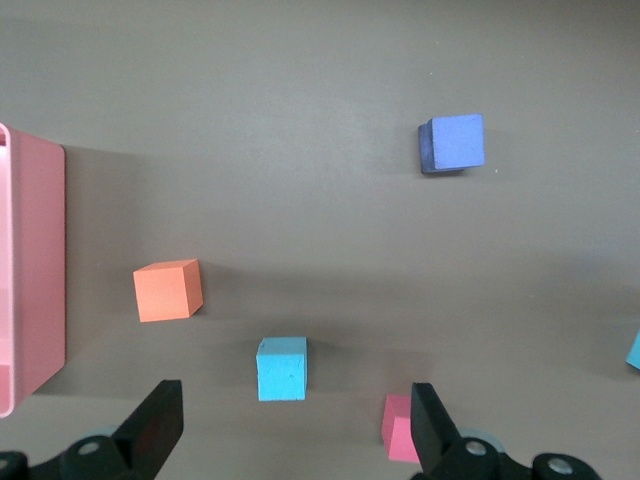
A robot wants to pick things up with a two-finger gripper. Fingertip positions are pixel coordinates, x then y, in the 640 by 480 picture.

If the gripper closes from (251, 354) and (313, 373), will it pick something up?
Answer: Yes

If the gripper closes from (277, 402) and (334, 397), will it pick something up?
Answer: No

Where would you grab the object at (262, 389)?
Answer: [[254, 367], [312, 366]]

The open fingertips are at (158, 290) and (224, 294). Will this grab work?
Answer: No

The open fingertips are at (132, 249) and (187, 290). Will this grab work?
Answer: No

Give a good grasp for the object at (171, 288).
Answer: [[167, 320], [170, 258]]

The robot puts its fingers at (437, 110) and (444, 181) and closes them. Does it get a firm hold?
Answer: Yes

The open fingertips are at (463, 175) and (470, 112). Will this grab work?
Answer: Yes

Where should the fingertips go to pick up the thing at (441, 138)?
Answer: [[429, 112], [461, 177]]

